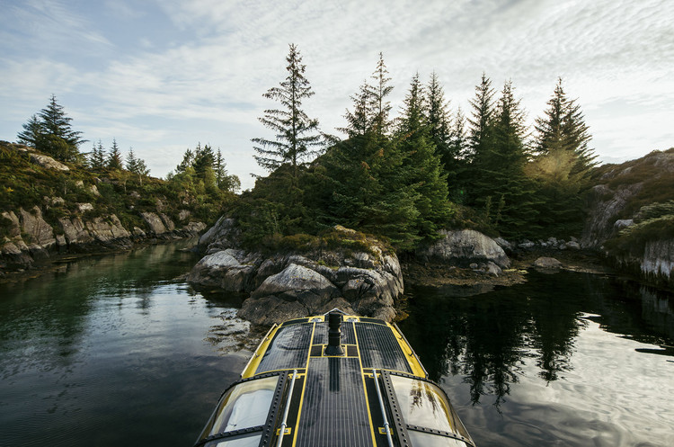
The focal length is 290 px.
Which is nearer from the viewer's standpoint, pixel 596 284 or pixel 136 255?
pixel 596 284

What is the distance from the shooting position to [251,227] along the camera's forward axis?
86.4 ft

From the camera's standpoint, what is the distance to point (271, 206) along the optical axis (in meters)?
25.8

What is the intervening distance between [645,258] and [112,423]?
115ft

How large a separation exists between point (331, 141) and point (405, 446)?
26005 mm

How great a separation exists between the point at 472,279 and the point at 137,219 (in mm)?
59078

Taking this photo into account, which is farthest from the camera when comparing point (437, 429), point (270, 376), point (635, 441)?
point (635, 441)

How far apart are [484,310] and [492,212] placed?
77.1 feet

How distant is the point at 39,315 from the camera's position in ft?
55.0

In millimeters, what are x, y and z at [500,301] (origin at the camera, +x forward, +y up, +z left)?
(19234, -5142, -10728)

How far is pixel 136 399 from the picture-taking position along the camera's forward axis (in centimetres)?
954

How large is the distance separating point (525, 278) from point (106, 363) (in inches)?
1133

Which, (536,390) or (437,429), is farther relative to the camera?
(536,390)

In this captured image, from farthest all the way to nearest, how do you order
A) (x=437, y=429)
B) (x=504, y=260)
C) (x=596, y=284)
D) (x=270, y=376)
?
(x=504, y=260), (x=596, y=284), (x=270, y=376), (x=437, y=429)

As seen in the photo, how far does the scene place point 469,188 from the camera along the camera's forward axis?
132ft

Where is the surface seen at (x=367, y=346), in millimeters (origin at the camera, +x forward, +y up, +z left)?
(7078, -2980, -729)

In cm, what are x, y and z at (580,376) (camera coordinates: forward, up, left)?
(1071, -560, -890)

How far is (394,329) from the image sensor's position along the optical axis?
931 cm

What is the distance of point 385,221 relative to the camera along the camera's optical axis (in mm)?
24844

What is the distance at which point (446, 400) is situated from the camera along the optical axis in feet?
19.5

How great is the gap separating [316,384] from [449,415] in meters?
2.55

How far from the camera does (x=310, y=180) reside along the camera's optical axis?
27.6 metres

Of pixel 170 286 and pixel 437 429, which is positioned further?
pixel 170 286
